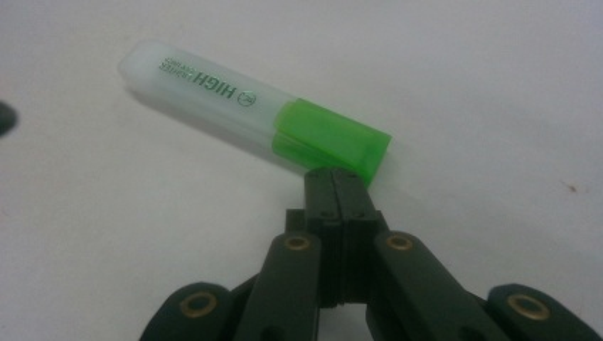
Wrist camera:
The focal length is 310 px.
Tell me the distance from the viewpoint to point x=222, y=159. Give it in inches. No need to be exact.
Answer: 5 in
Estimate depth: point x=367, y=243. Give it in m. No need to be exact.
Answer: 0.07 m
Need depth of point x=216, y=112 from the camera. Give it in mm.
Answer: 128 mm
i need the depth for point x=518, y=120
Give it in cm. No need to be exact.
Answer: 13 cm
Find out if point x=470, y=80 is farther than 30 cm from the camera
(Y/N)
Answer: N
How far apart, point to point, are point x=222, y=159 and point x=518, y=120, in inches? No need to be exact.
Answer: 5 in
